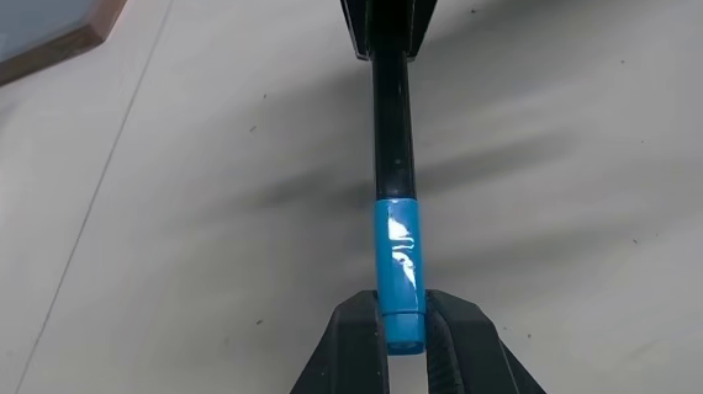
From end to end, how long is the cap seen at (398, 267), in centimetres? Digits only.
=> 3.3
